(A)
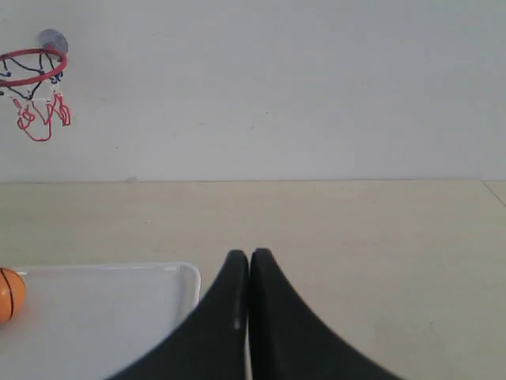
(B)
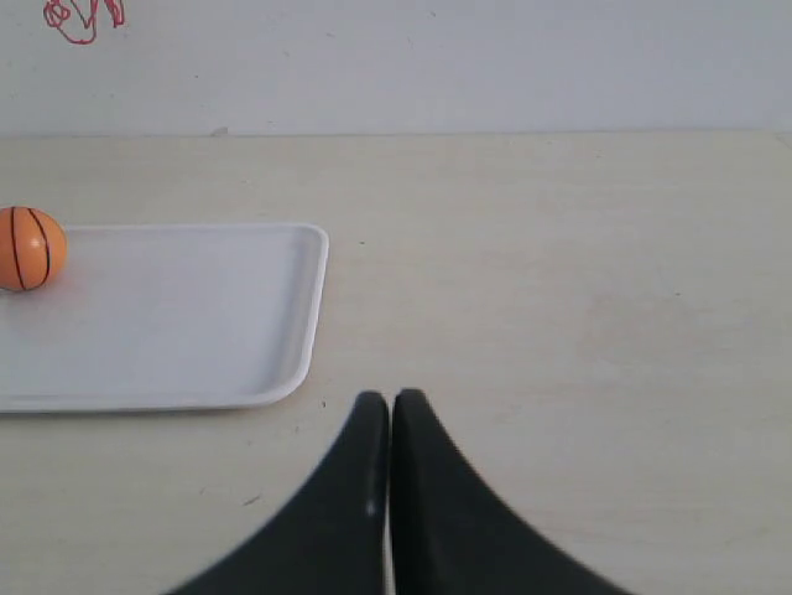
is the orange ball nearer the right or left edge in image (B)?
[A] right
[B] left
B
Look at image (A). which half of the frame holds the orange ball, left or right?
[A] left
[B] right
A
